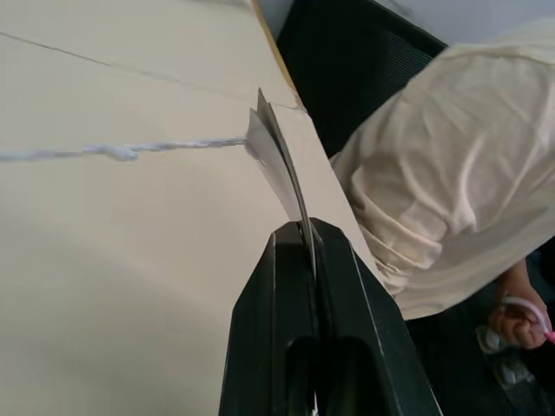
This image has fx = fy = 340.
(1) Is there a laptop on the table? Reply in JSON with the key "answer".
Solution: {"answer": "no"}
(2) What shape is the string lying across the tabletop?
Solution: long and thin, with a small lump
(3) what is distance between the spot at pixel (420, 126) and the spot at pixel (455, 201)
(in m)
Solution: 0.102 meters
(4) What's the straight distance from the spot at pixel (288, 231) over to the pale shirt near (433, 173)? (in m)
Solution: 0.386 meters
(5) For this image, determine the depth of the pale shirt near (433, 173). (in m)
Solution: 0.417 meters
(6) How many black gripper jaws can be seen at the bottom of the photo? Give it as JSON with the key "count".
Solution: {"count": 2}
